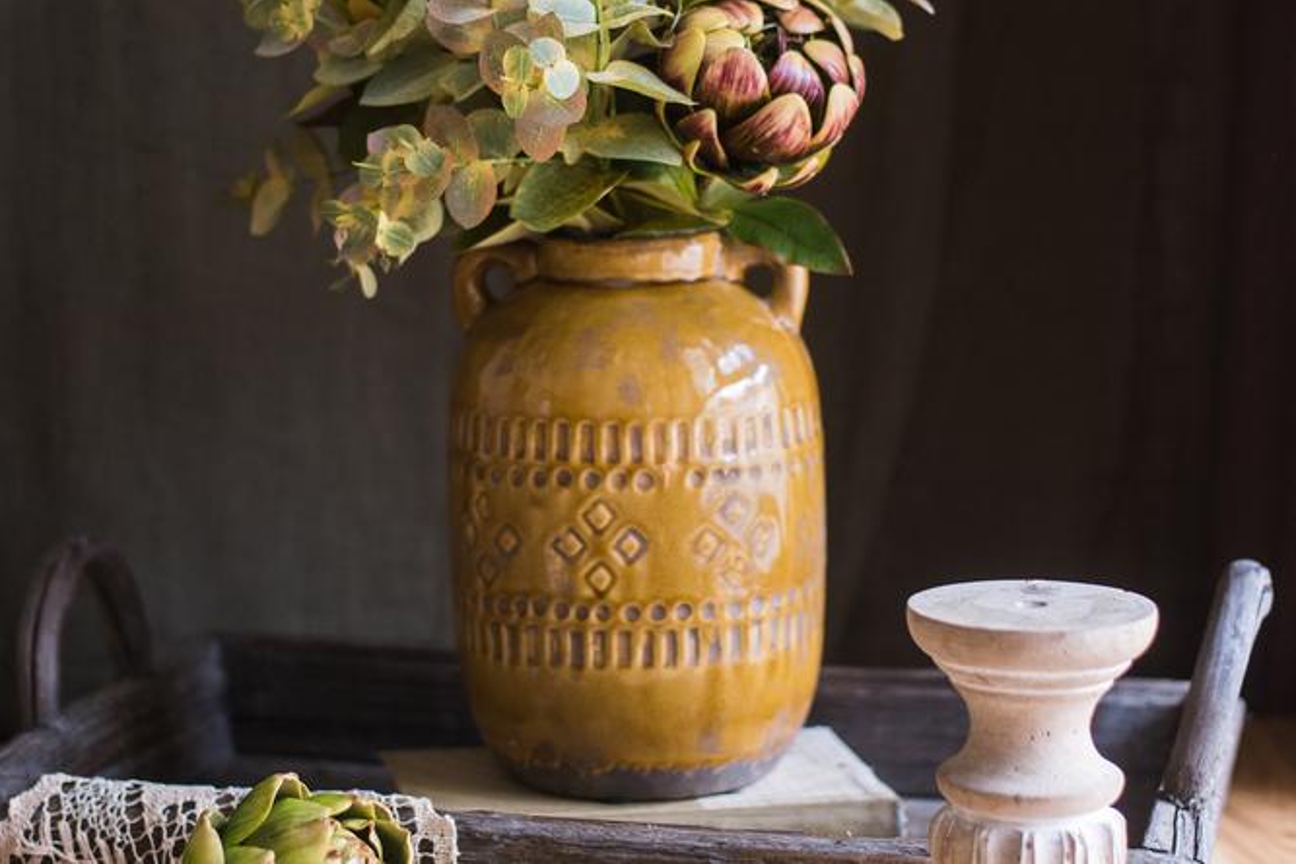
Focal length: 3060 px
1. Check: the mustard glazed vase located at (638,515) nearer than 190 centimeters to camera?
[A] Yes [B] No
[A]
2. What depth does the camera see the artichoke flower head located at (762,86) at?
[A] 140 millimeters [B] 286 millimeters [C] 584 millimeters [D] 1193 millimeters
[D]
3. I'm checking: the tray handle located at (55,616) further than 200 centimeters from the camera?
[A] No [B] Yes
[A]
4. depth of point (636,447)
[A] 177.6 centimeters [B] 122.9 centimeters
[B]
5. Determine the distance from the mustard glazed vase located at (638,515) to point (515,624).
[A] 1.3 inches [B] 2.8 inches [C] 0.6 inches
[B]
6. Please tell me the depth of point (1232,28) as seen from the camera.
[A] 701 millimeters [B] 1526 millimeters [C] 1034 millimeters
[B]
